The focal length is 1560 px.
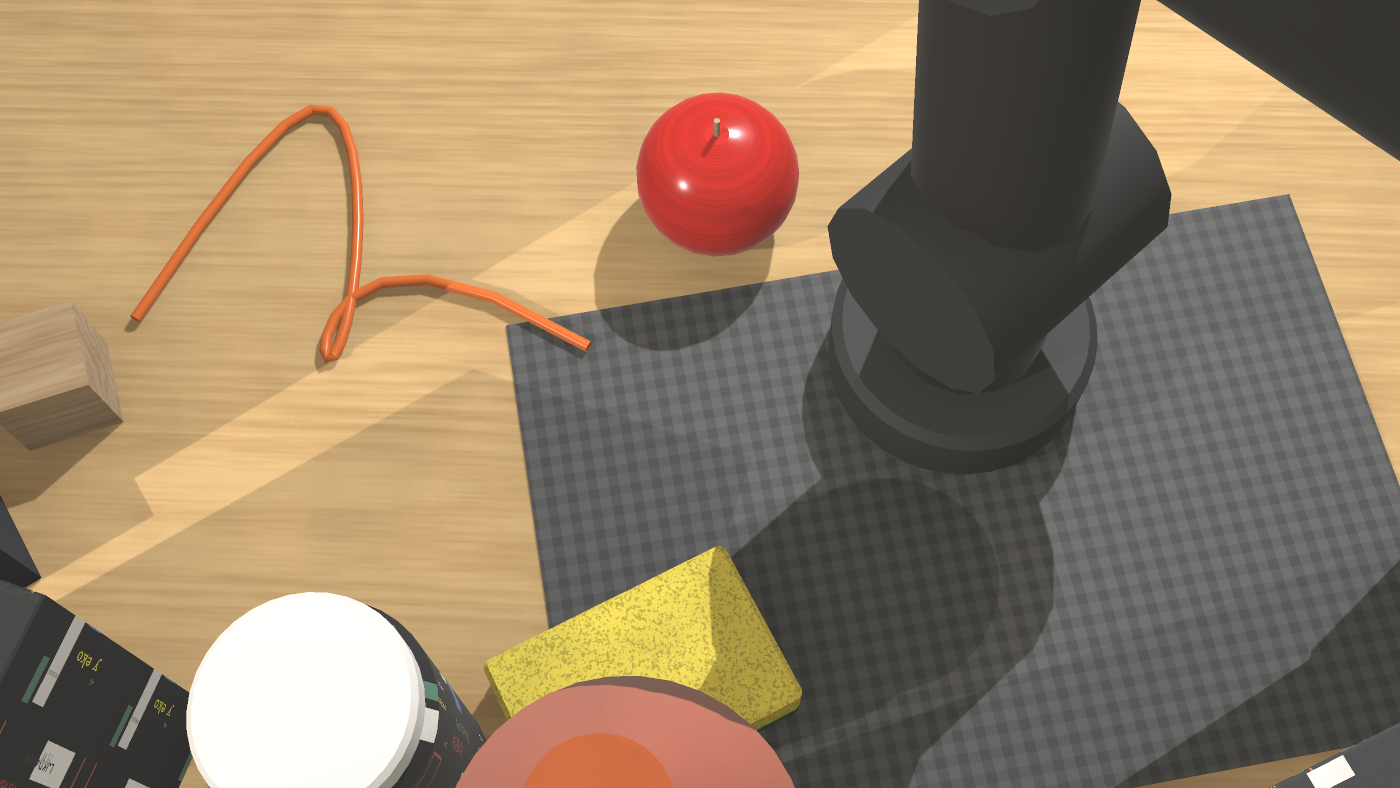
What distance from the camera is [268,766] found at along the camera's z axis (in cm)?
46.3

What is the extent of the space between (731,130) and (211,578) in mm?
281

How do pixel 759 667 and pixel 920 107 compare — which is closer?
pixel 920 107

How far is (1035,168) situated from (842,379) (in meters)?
0.177

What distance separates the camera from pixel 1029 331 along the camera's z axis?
1.752ft

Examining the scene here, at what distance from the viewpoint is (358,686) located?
472mm

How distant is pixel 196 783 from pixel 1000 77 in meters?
0.403

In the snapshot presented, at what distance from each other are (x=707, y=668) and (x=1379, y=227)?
1.187ft

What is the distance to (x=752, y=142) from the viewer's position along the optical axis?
641 mm

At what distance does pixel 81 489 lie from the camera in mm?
653

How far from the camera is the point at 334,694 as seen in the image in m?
0.471

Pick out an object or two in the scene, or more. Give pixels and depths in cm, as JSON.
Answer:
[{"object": "cube", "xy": [55, 377], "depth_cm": 62.9}]

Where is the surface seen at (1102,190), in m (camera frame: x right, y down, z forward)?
(0.137, -0.069, 0.530)

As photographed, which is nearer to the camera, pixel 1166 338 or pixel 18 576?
pixel 18 576

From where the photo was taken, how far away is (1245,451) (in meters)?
0.650

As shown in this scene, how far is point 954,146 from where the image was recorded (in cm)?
48.2

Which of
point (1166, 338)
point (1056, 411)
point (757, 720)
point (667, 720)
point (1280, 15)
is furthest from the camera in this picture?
point (1166, 338)

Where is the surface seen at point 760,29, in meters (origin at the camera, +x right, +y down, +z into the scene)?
(0.029, -0.173, 0.738)
